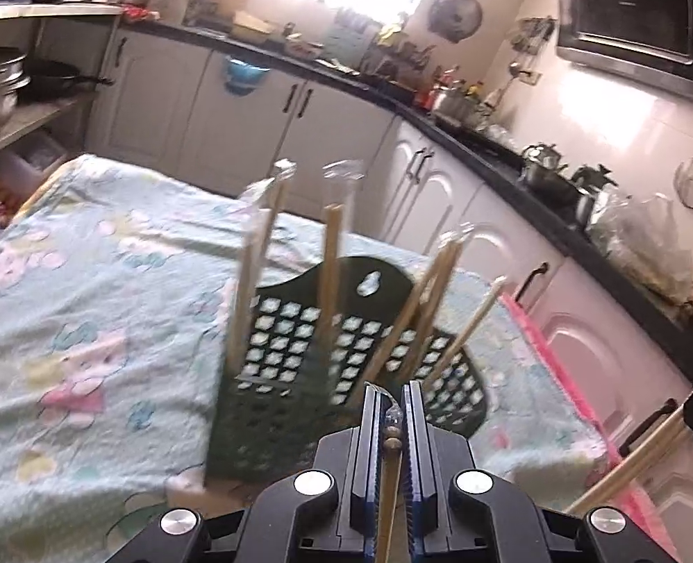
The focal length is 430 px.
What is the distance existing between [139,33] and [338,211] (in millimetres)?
1656

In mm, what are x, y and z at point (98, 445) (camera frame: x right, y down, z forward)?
(-176, 110, 247)

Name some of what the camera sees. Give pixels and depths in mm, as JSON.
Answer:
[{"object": "green basket", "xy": [316, 386], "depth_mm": 249}, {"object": "cloth-covered table", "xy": [60, 303], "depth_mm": 331}]

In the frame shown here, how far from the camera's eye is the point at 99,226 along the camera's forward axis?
1.476ft

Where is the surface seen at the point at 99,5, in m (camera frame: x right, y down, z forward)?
(-0.877, -0.955, 1.070)

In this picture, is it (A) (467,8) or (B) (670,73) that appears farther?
(A) (467,8)

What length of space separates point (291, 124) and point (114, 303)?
4.832ft

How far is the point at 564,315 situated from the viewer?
0.725 metres

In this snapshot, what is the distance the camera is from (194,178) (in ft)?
5.720

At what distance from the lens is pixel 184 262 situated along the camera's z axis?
0.465m

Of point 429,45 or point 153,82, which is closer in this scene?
point 153,82

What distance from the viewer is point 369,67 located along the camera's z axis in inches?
79.38

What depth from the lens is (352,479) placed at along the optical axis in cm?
8.0

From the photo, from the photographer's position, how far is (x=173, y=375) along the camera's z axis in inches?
12.93

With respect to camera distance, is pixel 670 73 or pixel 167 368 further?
pixel 670 73

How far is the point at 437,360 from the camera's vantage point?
31.7 centimetres

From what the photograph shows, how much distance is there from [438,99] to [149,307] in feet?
5.308

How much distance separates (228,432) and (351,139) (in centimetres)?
167.4
